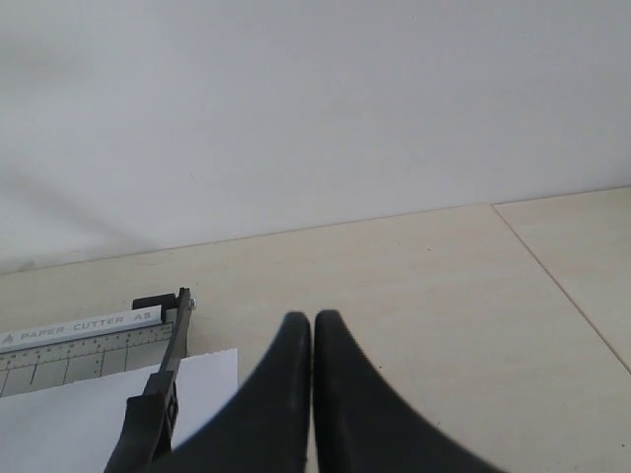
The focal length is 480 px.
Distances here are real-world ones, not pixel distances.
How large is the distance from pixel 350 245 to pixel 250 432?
1.779 feet

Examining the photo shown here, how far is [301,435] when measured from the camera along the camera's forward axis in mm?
70

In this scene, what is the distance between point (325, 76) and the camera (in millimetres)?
512

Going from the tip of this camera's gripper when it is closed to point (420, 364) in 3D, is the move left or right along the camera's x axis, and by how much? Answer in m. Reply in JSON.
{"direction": "right", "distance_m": 0.101}

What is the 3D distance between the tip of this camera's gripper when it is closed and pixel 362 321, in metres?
0.398

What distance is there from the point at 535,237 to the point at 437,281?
15.3 cm

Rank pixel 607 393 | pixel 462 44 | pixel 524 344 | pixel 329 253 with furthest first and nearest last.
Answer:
pixel 329 253 → pixel 462 44 → pixel 524 344 → pixel 607 393

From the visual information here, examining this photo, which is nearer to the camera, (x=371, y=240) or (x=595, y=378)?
(x=595, y=378)

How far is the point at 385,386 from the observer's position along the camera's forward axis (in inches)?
3.28

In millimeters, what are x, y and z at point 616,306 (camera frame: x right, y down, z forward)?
(314, 95, 510)

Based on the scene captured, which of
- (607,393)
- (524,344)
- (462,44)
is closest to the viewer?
(607,393)

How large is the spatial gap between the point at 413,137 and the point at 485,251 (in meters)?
0.163

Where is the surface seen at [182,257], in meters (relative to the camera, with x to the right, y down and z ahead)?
(-0.164, 0.053, 0.607)

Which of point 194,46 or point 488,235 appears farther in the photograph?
point 488,235

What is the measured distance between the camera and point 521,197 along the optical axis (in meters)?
0.672

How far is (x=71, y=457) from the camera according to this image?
36.8 cm

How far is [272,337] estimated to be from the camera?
1.630 ft

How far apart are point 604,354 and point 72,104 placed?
1.866 ft

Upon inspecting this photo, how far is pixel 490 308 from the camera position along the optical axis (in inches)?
20.25

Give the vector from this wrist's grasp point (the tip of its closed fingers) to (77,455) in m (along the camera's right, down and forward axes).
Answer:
(-0.177, 0.149, 0.249)

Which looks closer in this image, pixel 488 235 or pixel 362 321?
pixel 362 321

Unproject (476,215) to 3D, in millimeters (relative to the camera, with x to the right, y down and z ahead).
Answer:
(217, 0, 649)

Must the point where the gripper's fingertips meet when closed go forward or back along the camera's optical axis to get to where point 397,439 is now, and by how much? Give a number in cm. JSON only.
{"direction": "back", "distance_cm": 5.4}

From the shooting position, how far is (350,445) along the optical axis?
65 mm

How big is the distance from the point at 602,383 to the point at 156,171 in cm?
49.3

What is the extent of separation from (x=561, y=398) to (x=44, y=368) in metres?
0.457

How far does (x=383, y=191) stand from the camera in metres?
0.624
